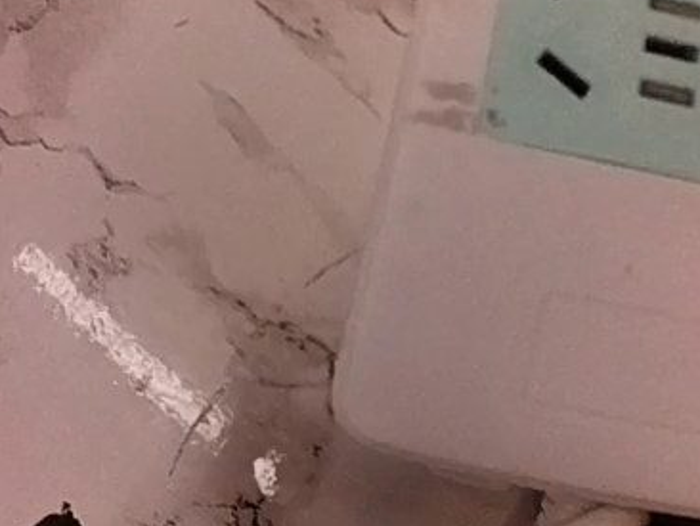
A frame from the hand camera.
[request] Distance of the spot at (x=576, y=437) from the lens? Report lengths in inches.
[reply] Approximately 3.1 in.
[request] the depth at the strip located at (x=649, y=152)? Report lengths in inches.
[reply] Somewhere near 3.0 in.
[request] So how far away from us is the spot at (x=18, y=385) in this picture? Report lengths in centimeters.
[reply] Somewhere near 13.3 cm.
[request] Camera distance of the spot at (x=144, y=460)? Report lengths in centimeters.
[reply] 12.6 cm from the camera.
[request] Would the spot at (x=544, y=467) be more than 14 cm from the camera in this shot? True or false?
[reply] false
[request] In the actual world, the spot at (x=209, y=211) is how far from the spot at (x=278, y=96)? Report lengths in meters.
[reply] My estimate is 0.025 m.
